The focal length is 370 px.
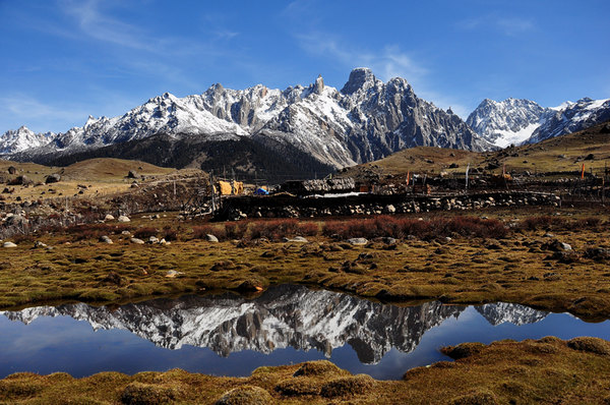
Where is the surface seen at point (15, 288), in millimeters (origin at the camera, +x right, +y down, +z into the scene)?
(-20699, 6148, 26719)

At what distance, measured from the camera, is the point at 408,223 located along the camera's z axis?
46.5 meters

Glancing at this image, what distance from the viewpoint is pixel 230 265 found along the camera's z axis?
3266 cm

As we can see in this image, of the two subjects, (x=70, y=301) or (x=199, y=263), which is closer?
(x=70, y=301)

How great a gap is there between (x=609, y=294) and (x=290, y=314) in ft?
58.8

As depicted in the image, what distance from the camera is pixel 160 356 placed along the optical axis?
17.0 meters

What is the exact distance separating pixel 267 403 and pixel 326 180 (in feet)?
229

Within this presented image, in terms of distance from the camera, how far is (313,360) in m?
15.1

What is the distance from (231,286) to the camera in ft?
90.7

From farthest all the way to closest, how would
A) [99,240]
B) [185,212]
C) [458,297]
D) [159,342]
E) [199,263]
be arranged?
[185,212]
[99,240]
[199,263]
[458,297]
[159,342]

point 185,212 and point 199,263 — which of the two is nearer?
point 199,263

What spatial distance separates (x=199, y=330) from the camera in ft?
66.6

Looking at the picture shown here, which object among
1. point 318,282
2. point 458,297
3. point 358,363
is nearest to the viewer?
point 358,363

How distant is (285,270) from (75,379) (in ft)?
60.8

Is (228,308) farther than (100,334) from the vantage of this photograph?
Yes

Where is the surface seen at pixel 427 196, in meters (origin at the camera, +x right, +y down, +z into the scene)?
(20.31, -0.93, 61.91)

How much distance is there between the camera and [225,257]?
118ft

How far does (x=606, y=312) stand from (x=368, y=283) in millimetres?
13136

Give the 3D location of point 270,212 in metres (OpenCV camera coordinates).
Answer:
(-5.47, 1.55, 59.97)

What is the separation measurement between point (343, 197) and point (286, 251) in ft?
79.9

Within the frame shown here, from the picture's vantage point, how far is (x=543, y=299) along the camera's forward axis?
69.8 feet

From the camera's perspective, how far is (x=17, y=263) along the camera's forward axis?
3428 cm

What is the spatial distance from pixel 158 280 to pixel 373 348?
1837cm
